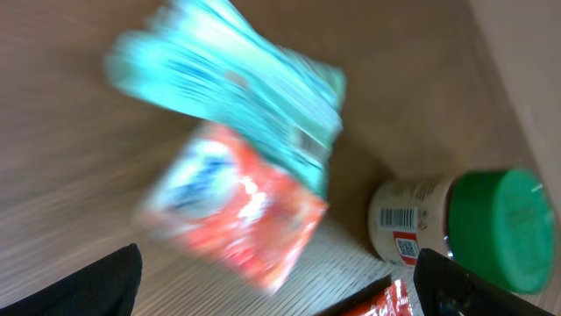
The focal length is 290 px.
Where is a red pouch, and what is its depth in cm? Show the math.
Location: (229, 206)
Opposite edges: (171, 167), (299, 253)
Size in pixels = √((299 − 171)² + (253 − 167)²) = 154 px
True size ≈ 7.6 cm
Distance from the camera = focal length × true size / size in pixels = 290 × 7.6 / 154 = 14.3 cm
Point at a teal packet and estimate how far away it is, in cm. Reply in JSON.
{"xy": [197, 65], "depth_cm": 13.5}
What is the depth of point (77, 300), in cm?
6.6
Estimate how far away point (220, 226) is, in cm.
13.5
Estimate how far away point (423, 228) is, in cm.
16.8
